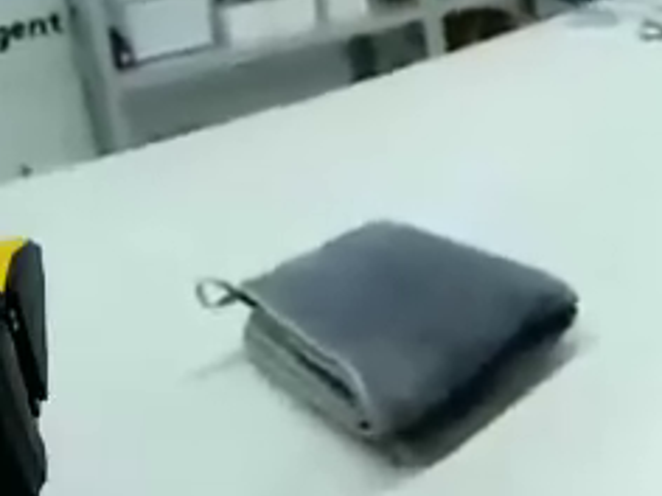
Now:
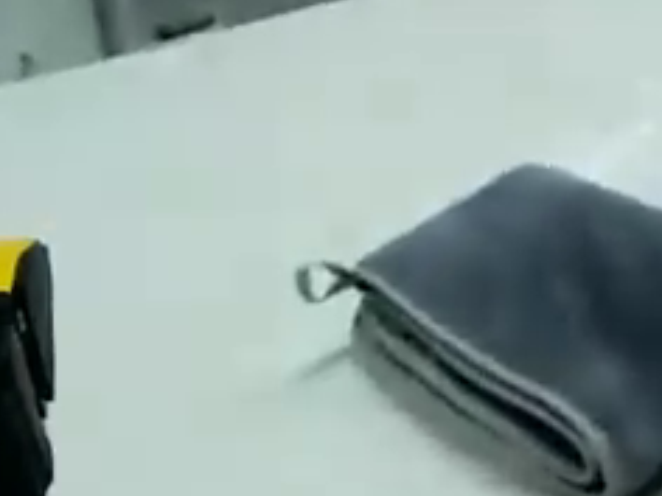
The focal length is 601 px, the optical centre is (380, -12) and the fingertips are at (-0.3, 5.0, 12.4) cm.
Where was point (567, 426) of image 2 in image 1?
[351, 382]
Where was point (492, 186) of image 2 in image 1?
[351, 233]
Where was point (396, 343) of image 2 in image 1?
[269, 342]
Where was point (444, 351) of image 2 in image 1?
[292, 339]
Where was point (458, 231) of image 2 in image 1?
[320, 263]
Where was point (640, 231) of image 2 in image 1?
[446, 258]
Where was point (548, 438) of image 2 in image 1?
[349, 394]
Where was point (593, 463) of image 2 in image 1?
[363, 408]
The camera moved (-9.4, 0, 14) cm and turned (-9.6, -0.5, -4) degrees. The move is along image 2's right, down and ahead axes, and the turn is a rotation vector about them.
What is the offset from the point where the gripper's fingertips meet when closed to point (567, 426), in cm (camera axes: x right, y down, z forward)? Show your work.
In image 1: (351, 382)
Lens distortion: too large to triangulate
Depth ≈ 17.1 cm
Right of the camera ≈ 6.9 cm
Down from the camera ≈ 16.3 cm
From the fingertips = (right, down, depth) − fingertips = (6.9, 16.3, 17.1) − (-0.3, 5.0, 12.4) = (7.2, 11.3, 4.7) cm
Between the fingers? no
